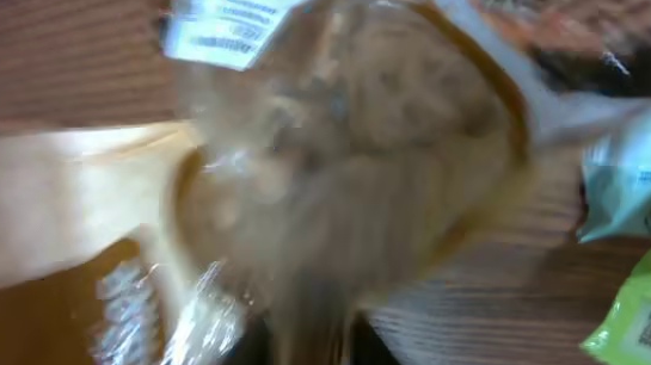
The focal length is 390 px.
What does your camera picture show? It shows a blurry close view of a clear plastic package with brownish contents, among other packaging on a wood-grained surface.
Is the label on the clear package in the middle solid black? No, it's white with dark printing.
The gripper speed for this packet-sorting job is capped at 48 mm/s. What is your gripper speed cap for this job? 48 mm/s.
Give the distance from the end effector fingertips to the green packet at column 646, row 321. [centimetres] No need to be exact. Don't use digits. ten centimetres
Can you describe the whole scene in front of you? I see a brown, wood-grained surface with several packages on it, and the view is quite blurry. A clear plastic package with a white printed label and something brownish inside takes up the middle. Other packaging lies around it, some of it near the left and right edges.
